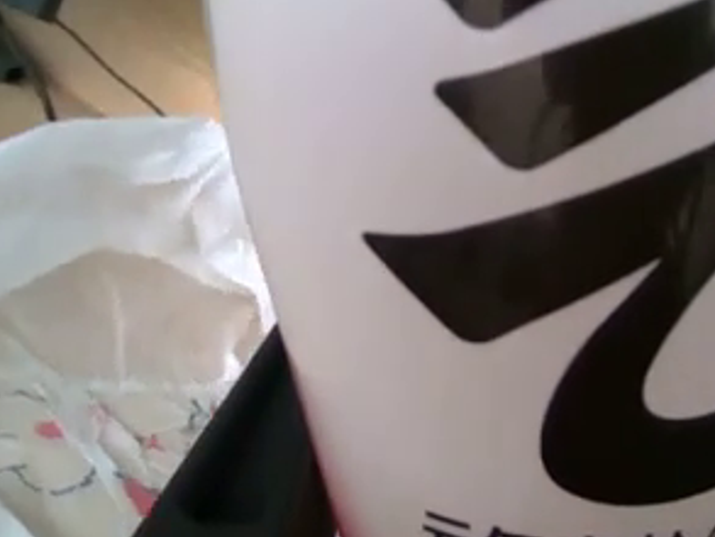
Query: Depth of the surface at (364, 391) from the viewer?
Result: 7.1 centimeters.
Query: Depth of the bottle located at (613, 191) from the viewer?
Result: 5.3 centimeters.
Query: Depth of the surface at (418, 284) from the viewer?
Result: 6.1 centimeters.
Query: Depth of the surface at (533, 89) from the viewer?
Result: 5.1 centimeters.
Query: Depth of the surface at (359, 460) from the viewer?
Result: 7.6 centimeters.
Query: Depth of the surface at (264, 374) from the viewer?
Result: 10.3 centimeters.
